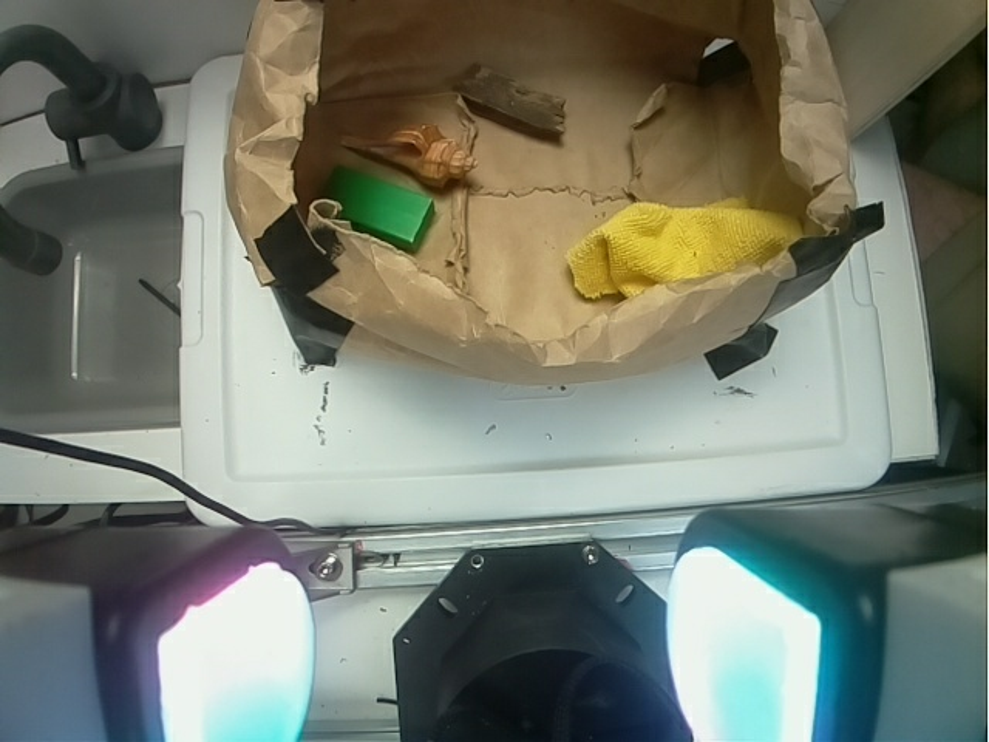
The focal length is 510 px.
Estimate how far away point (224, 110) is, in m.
0.31
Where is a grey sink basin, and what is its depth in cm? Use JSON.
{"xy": [91, 309], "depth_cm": 37.9}
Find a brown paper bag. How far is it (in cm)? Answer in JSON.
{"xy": [510, 347], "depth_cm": 15.9}
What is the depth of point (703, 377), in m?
0.29
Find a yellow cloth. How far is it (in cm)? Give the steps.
Location: (676, 243)
Opposite edges: (569, 266), (781, 213)
Size in pixels = sqrt((781 - 569)^2 + (266 - 213)^2) = 219 px
Physical size: about 10.3 cm
Depth = focal length * physical size / size in pixels = 510 * 10.3 / 219 = 24.0 cm
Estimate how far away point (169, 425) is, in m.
0.31
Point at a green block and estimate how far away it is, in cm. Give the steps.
Location: (377, 206)
Opposite edges: (327, 190), (426, 226)
Size in pixels = sqrt((426 - 327)^2 + (226 - 190)^2) = 105 px
Physical size: about 6.2 cm
Depth = focal length * physical size / size in pixels = 510 * 6.2 / 105 = 30.1 cm
